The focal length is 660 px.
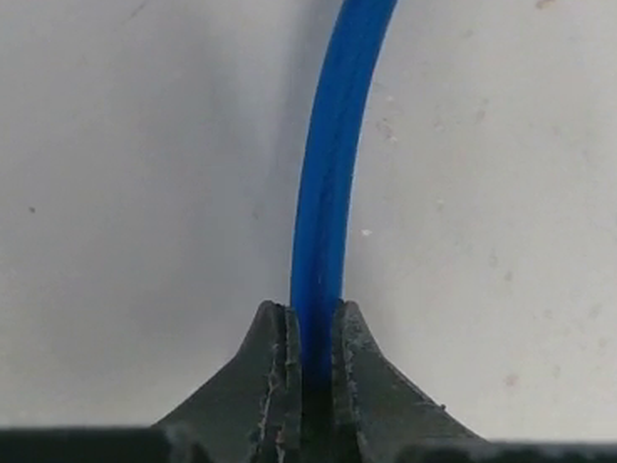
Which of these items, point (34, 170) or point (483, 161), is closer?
point (34, 170)

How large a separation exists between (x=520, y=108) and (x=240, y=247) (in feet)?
0.291

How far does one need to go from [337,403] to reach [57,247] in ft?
0.307

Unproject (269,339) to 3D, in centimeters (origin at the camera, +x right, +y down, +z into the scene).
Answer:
(-0.7, 1.9, 11.5)

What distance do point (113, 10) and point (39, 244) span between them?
57 millimetres

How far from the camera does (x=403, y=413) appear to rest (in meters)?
0.083

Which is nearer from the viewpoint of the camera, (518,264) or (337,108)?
(337,108)

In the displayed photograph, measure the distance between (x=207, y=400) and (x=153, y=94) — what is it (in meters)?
0.091

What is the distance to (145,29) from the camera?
0.154 meters

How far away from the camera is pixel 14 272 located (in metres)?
0.154

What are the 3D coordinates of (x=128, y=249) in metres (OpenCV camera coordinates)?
(-0.044, 0.004, 0.161)

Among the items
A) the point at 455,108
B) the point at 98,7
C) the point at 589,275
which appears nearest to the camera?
the point at 98,7

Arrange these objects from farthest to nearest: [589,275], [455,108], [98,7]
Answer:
[589,275] > [455,108] > [98,7]

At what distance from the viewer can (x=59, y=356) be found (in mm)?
160

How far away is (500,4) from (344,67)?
54 millimetres

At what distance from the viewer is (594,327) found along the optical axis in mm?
205

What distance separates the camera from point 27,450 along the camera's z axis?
3.4 cm

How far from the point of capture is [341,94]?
15.8 centimetres

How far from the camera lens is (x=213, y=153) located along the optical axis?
0.535 ft

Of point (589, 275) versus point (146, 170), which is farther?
point (589, 275)

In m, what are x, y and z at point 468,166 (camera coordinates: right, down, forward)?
(0.045, -0.018, 0.184)

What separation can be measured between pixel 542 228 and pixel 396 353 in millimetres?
57

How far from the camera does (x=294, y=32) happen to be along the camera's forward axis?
0.164 m
